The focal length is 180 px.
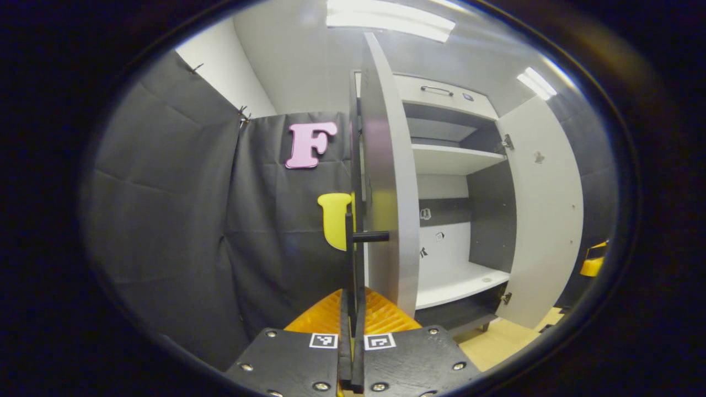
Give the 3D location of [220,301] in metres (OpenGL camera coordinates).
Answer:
(-0.613, -0.531, -0.528)

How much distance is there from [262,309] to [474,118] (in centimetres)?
138.8

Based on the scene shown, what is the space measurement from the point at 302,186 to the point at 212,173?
1.536ft

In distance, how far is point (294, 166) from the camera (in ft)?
2.753

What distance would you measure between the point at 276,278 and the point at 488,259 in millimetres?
982

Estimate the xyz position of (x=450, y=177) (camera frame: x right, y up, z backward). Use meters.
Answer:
(0.443, 0.121, -0.687)

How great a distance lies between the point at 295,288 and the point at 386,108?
94.0 cm

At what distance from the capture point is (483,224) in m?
0.566

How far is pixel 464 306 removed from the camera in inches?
20.60

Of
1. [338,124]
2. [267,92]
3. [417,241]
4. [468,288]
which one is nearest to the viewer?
[417,241]

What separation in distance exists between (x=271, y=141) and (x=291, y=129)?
0.434 ft

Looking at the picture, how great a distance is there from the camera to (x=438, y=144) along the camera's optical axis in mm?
710

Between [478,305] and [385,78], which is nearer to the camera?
[385,78]

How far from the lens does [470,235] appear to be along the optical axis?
672 mm

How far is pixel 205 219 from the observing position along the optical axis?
579 mm

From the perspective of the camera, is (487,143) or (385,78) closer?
(385,78)

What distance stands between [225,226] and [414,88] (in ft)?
3.403

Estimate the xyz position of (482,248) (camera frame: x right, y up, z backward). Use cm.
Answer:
(55.2, -22.4, -56.7)

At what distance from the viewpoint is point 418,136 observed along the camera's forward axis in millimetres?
674

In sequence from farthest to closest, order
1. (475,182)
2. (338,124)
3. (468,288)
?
(338,124), (475,182), (468,288)

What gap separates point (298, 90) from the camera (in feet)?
5.285

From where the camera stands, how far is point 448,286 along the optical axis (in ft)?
1.524

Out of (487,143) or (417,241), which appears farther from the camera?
(487,143)
